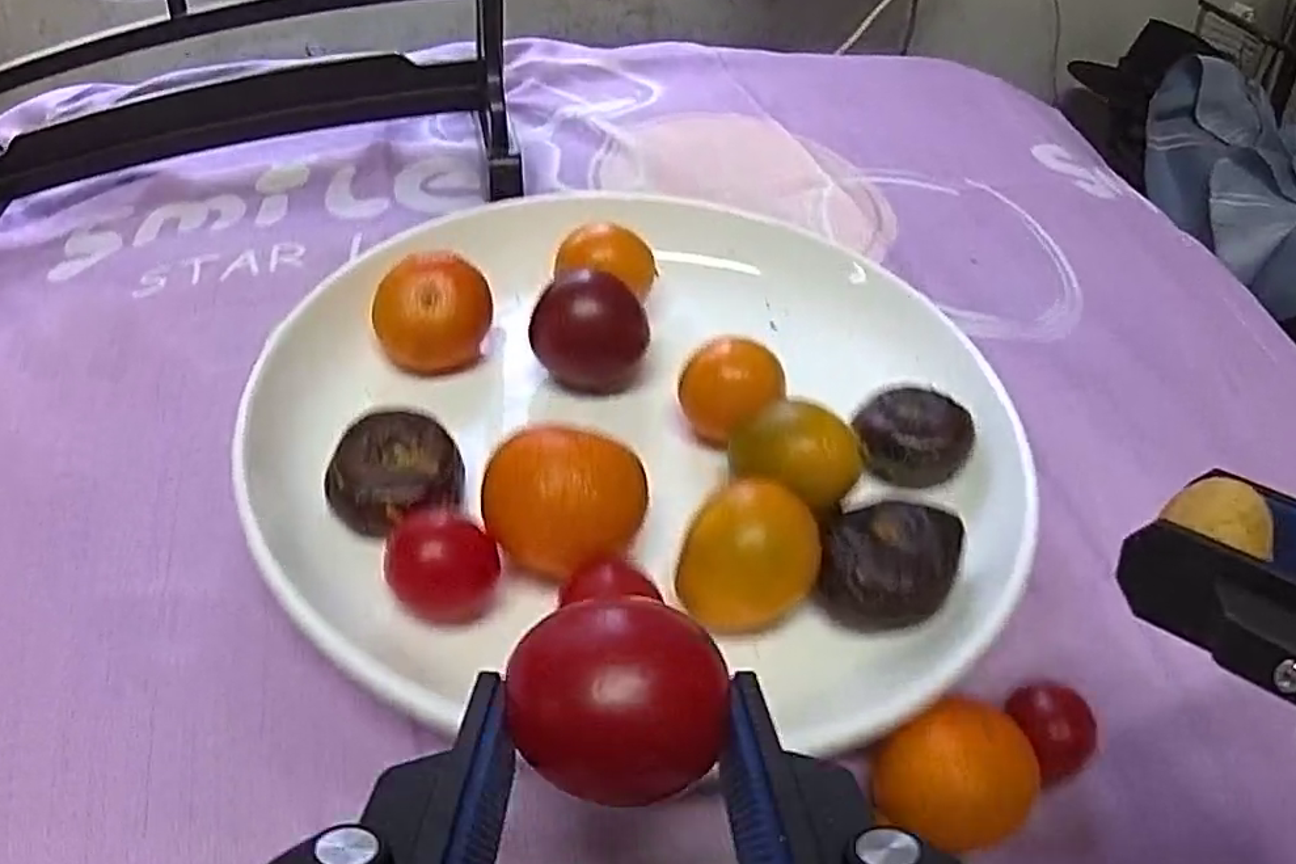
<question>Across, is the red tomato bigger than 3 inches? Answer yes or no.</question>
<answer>no</answer>
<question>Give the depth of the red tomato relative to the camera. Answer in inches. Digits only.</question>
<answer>4.0</answer>
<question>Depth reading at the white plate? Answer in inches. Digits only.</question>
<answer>8.0</answer>
